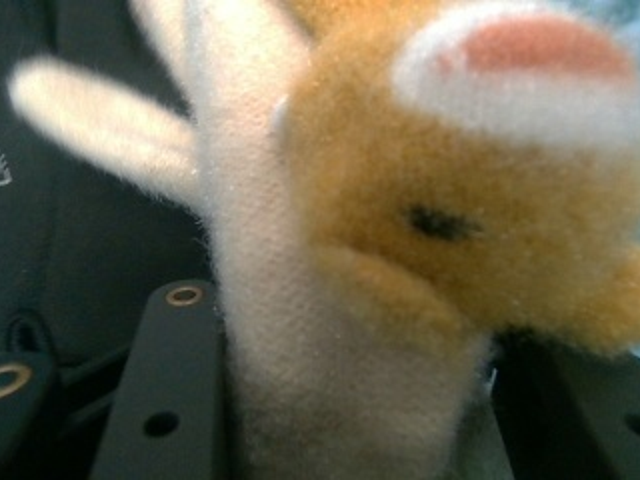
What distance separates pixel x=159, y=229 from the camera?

Measured from the camera, pixel x=159, y=229 is 10.4 cm away.

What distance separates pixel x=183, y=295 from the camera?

Measured from the camera, pixel x=183, y=295 is 8.1 cm away.

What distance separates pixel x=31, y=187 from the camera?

Measured from the camera, pixel x=31, y=187 is 12.0 cm away.

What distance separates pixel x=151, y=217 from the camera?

Measured from the camera, pixel x=151, y=217 is 10.4 cm away.

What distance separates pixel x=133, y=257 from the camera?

Measured from the camera, pixel x=133, y=257 is 10.4 cm away.

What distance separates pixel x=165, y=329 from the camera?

Measured from the camera, pixel x=165, y=329 is 7.1 cm away.

